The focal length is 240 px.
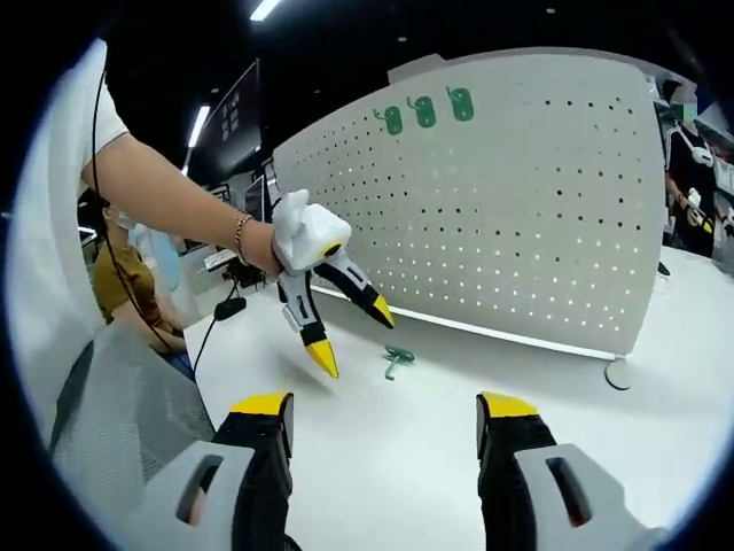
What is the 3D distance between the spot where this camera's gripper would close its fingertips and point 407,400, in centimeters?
14.7

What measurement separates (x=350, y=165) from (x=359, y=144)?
4.3 cm

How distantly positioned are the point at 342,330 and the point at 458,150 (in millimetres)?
331

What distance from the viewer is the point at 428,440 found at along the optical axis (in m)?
0.197

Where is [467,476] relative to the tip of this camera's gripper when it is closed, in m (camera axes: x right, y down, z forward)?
(0.064, 0.113, 0.021)

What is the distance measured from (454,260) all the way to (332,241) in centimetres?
17.2

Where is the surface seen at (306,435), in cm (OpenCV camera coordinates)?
(-8.0, 16.6, 21.6)

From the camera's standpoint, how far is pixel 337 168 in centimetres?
39.1

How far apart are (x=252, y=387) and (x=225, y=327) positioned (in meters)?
0.259

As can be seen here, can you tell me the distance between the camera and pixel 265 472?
47 millimetres

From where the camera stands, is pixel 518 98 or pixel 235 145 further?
pixel 235 145

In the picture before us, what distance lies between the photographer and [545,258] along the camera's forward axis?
23.8 cm

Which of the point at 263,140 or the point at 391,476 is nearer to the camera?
the point at 391,476

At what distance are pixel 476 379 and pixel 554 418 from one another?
110mm

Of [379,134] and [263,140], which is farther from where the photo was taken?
[263,140]

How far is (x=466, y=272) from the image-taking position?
0.318 m

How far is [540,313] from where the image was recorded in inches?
10.39

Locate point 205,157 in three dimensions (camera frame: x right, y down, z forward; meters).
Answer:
(-0.849, -0.603, 0.837)

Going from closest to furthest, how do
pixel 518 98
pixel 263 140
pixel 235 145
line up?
pixel 518 98
pixel 263 140
pixel 235 145

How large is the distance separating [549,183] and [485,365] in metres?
0.232

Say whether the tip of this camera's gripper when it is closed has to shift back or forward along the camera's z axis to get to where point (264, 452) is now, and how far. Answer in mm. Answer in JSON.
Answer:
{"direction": "back", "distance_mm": 74}

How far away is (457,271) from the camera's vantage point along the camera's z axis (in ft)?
1.072

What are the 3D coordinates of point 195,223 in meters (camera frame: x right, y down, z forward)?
(-0.236, -0.075, 0.237)

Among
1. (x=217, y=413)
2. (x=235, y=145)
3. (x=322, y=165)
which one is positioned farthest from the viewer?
(x=235, y=145)

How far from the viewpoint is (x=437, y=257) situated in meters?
0.339

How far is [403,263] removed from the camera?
384 millimetres

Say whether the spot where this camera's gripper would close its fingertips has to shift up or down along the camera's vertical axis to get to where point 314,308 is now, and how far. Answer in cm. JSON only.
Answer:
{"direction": "up", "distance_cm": 2.5}
